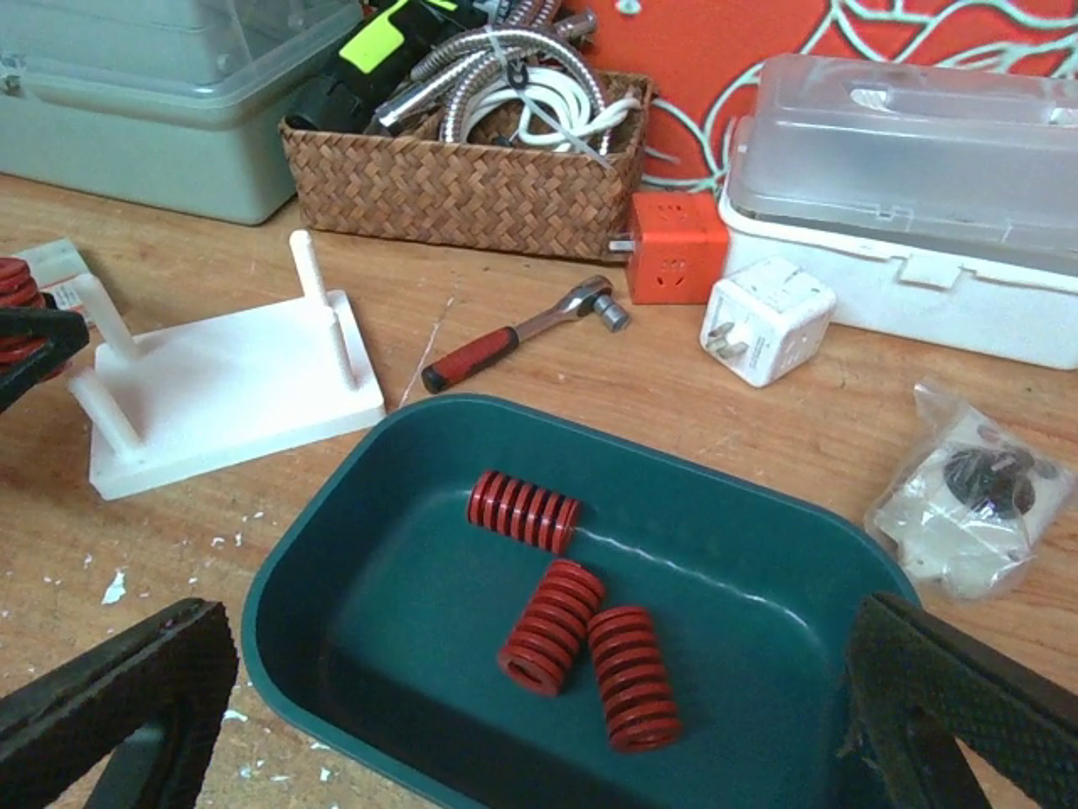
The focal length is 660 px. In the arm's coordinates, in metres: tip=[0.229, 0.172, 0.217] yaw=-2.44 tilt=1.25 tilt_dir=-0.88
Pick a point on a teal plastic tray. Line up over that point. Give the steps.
Teal plastic tray: at (388, 602)
Spot straight below the gripper: below the image
Offset right in the image ≈ -0.068 m
Offset up in the image ≈ 0.106 m
Image right, in the arm's axes = (cos(yaw), sin(yaw)) = (cos(-2.44), sin(-2.44)) = (-0.764, -0.645)
Image up, in the arm's axes = (-sin(yaw), cos(yaw)) = (0.645, -0.764)
Move = offset right × image right + offset up × image up = -0.068 × (-0.764, -0.645) + 0.106 × (0.645, -0.764) = (0.120, -0.037) m
New position = tip + move = (0.229, 0.172) + (0.120, -0.037) = (0.349, 0.135) m
Length of the move = √(0.120² + (-0.037)²) = 0.126 m
Lined up already (within 0.02 m)? 0.126 ≥ 0.02, so no
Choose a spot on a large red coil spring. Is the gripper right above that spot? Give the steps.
Large red coil spring: at (511, 506)
Spot straight below the gripper: below the image
Offset right in the image ≈ -0.011 m
Offset up in the image ≈ 0.145 m
Image right, in the arm's axes = (cos(yaw), sin(yaw)) = (cos(-2.44), sin(-2.44)) = (-0.764, -0.645)
Image up, in the arm's axes = (-sin(yaw), cos(yaw)) = (0.645, -0.764)
Move = offset right × image right + offset up × image up = -0.011 × (-0.764, -0.645) + 0.145 × (0.645, -0.764) = (0.102, -0.104) m
New position = tip + move = (0.229, 0.172) + (0.102, -0.104) = (0.331, 0.068) m
Length of the move = √(0.102² + (-0.104)²) = 0.146 m
Lined up (within 0.02 m)? 0.146 ≥ 0.02, so no
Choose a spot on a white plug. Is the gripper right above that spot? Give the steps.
White plug: at (768, 310)
Spot straight below the gripper: below the image
Offset right in the image ≈ 0.137 m
Offset up in the image ≈ 0.266 m
Image right, in the arm's axes = (cos(yaw), sin(yaw)) = (cos(-2.44), sin(-2.44)) = (-0.764, -0.645)
Image up, in the arm's axes = (-sin(yaw), cos(yaw)) = (0.645, -0.764)
Move = offset right × image right + offset up × image up = 0.137 × (-0.764, -0.645) + 0.266 × (0.645, -0.764) = (0.067, -0.292) m
New position = tip + move = (0.229, 0.172) + (0.067, -0.292) = (0.296, -0.120) m
Length of the move = √(0.067² + (-0.292)²) = 0.300 m
Lined up (within 0.02 m)? 0.300 ≥ 0.02, so no
